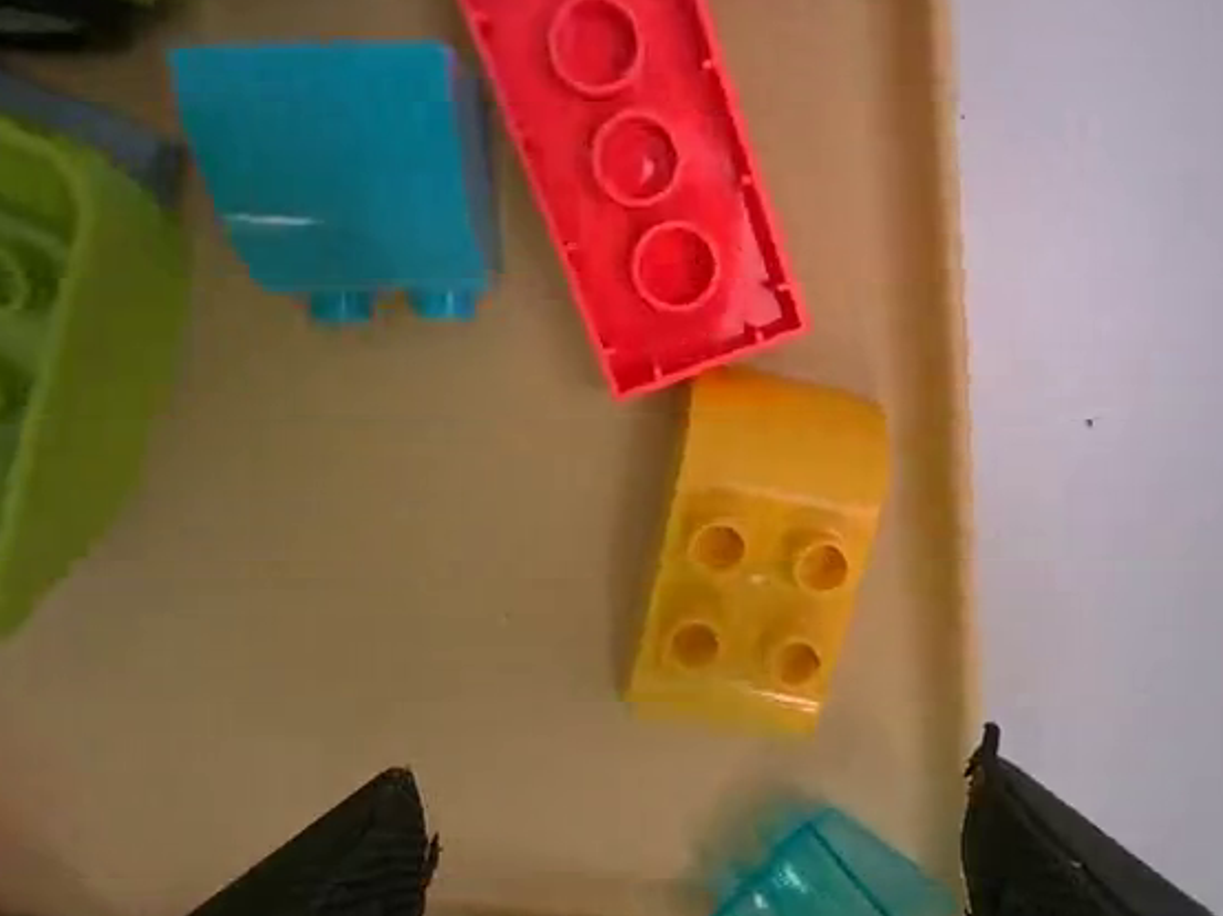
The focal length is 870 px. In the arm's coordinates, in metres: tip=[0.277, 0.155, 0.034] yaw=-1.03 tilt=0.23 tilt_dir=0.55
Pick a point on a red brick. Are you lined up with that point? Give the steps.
Red brick: pixel (628, 160)
Where the gripper would land: (696, 659)
Error right in the image ≈ -0.009 m
Error up in the image ≈ 0.074 m
Image right, in the arm's axes = (cos(yaw), sin(yaw)) = (cos(-1.03), sin(-1.03)) = (0.515, -0.857)
Image up, in the arm's axes = (-sin(yaw), cos(yaw)) = (0.857, 0.515)
Move = error right · image right + error up · image up = -0.009 · (0.515, -0.857) + 0.074 · (0.857, 0.515) = (0.059, 0.046) m
New position = tip + move = (0.277, 0.155) + (0.059, 0.046) = (0.336, 0.201) m
Distance to move = √(0.059² + 0.046²) = 0.075 m
Lined up (within 0.02 m)? 0.075 ≥ 0.02, so no
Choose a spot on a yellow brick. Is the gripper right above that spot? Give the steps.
Yellow brick: pixel (753, 557)
Where the gripper would land: (696, 659)
Error right in the image ≈ 0.008 m
Error up in the image ≈ 0.016 m
Image right, in the arm's axes = (cos(yaw), sin(yaw)) = (cos(-1.03), sin(-1.03)) = (0.515, -0.857)
Image up, in the arm's axes = (-sin(yaw), cos(yaw)) = (0.857, 0.515)
Move = error right · image right + error up · image up = 0.008 · (0.515, -0.857) + 0.016 · (0.857, 0.515) = (0.018, 0.001) m
New position = tip + move = (0.277, 0.155) + (0.018, 0.001) = (0.295, 0.156) m
Distance to move = √(0.018² + 0.001²) = 0.018 m
Lined up (within 0.02 m)? 0.018 < 0.02, so yes
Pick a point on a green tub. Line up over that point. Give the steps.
Green tub: pixel (89, 402)
Where the gripper would land: (696, 659)
Error right in the image ≈ -0.077 m
Error up in the image ≈ 0.043 m
Image right, in the arm's axes = (cos(yaw), sin(yaw)) = (cos(-1.03), sin(-1.03)) = (0.515, -0.857)
Image up, in the arm's axes = (-sin(yaw), cos(yaw)) = (0.857, 0.515)
Move = error right · image right + error up · image up = -0.077 · (0.515, -0.857) + 0.043 · (0.857, 0.515) = (-0.003, 0.088) m
New position = tip + move = (0.277, 0.155) + (-0.003, 0.088) = (0.274, 0.243) m
Distance to move = √((-0.003)² + 0.088²) = 0.088 m
Lined up before moving (within 0.02 m)? 0.088 ≥ 0.02, so no
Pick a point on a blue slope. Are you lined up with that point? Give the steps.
Blue slope: pixel (332, 160)
Where the gripper would land: (696, 659)
Error right in the image ≈ -0.044 m
Error up in the image ≈ 0.072 m
Image right, in the arm's axes = (cos(yaw), sin(yaw)) = (cos(-1.03), sin(-1.03)) = (0.515, -0.857)
Image up, in the arm's axes = (-sin(yaw), cos(yaw)) = (0.857, 0.515)
Move = error right · image right + error up · image up = -0.044 · (0.515, -0.857) + 0.072 · (0.857, 0.515) = (0.039, 0.075) m
New position = tip + move = (0.277, 0.155) + (0.039, 0.075) = (0.316, 0.230) m
Distance to move = √(0.039² + 0.075²) = 0.085 m
Lined up (within 0.02 m)? 0.085 ≥ 0.02, so no
